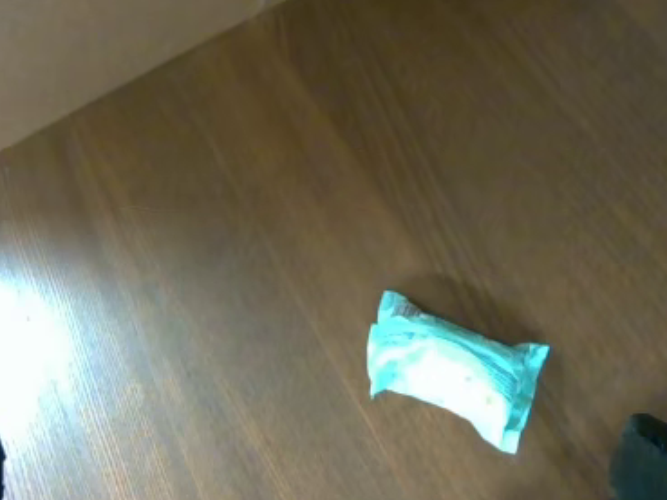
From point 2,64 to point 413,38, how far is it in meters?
0.34

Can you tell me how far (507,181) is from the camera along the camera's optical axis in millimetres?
470

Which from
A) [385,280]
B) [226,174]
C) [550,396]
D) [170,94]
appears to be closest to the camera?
[550,396]

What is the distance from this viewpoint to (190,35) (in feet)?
1.74

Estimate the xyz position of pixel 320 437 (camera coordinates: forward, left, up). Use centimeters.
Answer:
(42.0, 0.9, -13.4)

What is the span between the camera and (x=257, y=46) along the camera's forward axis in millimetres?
540

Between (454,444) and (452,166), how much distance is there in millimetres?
216

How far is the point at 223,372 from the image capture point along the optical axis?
17.44 inches

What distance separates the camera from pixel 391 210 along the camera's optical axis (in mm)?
472

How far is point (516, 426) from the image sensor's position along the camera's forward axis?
37.5 cm

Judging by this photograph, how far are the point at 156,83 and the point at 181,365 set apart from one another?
10.30 inches

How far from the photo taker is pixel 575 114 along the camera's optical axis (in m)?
0.48

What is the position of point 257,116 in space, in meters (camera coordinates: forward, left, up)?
(0.514, 0.067, 0.117)

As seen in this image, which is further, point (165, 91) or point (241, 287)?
point (165, 91)

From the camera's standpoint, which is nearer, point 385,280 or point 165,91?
point 385,280

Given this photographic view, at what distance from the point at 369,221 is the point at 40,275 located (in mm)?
276

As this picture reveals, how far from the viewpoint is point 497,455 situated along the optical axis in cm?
40.4

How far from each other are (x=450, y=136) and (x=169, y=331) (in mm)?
278

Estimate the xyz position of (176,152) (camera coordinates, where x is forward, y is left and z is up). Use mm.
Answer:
(511, 137, 85)

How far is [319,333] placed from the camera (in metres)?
0.45

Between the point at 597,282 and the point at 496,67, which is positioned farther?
the point at 496,67

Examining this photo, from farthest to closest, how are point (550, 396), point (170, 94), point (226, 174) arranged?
point (170, 94), point (226, 174), point (550, 396)

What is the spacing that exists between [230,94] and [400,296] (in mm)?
240
